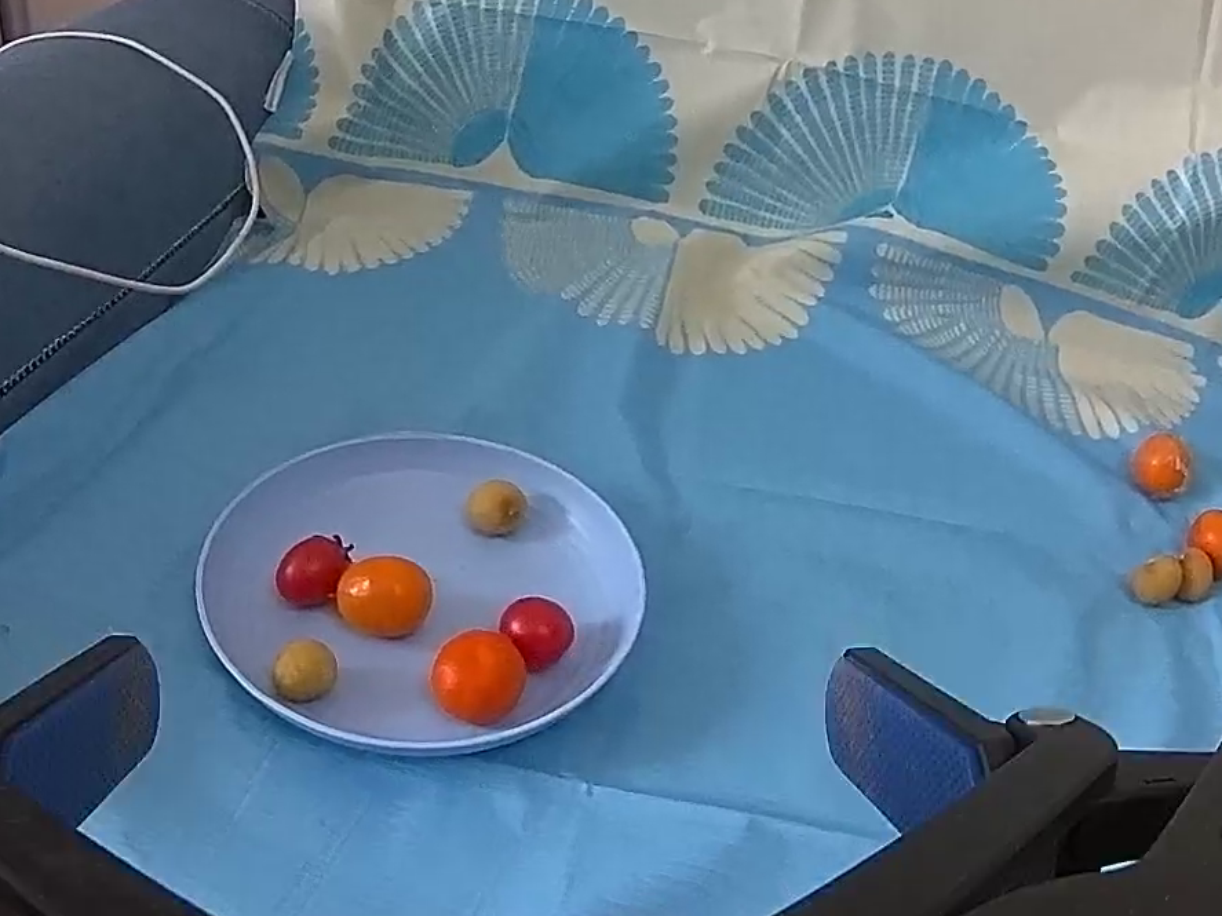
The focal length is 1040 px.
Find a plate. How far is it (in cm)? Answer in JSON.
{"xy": [423, 471], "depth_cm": 51.1}
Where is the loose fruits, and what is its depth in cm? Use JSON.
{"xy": [1192, 559], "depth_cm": 45.3}
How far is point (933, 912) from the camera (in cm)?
6.1
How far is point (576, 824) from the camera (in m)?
0.36
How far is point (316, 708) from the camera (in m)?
0.39
